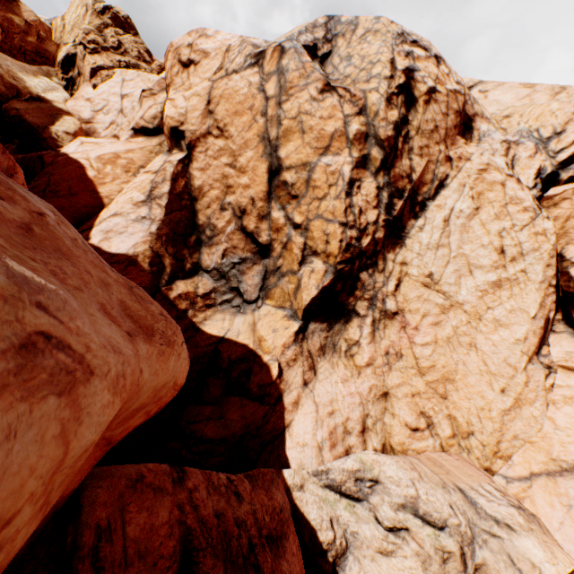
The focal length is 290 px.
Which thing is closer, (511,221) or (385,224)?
(385,224)

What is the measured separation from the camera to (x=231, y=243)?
17531mm

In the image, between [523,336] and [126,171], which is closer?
[523,336]

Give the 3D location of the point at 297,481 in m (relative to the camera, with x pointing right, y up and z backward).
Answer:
(0.39, -7.41, -10.95)

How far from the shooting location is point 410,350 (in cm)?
1577

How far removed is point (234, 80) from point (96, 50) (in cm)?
3282

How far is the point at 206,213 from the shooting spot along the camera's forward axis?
1762 cm

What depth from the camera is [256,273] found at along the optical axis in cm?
1748

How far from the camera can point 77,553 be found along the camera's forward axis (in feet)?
20.3

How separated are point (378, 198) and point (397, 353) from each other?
28.1ft

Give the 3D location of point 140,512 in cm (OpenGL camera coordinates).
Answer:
(-370, -569, -724)

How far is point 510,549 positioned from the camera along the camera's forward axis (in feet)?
31.0

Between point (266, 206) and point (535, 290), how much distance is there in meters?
16.3

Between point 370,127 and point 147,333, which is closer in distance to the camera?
point 147,333

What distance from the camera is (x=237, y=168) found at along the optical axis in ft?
54.8

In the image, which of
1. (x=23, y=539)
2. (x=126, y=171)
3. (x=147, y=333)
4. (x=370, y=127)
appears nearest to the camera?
(x=23, y=539)

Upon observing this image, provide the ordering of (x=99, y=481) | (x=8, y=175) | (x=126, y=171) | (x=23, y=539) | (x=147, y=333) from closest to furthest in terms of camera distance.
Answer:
(x=23, y=539)
(x=147, y=333)
(x=99, y=481)
(x=8, y=175)
(x=126, y=171)

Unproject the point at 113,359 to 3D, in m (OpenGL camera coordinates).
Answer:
(-2.49, -1.03, -4.11)

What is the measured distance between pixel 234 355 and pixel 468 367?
41.4 ft

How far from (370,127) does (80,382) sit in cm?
1668

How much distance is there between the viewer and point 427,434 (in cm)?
1450

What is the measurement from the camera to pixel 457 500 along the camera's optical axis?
1061 centimetres

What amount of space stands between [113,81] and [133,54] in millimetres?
8217
